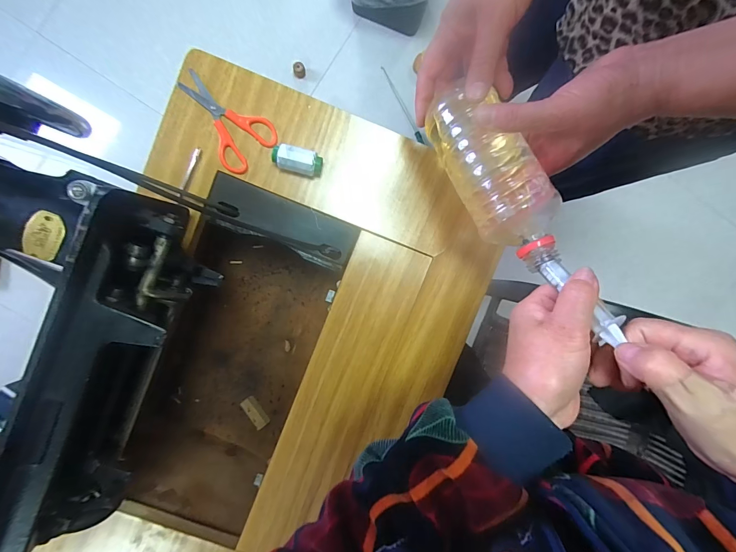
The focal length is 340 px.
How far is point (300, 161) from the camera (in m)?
0.37
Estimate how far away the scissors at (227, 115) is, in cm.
38.7
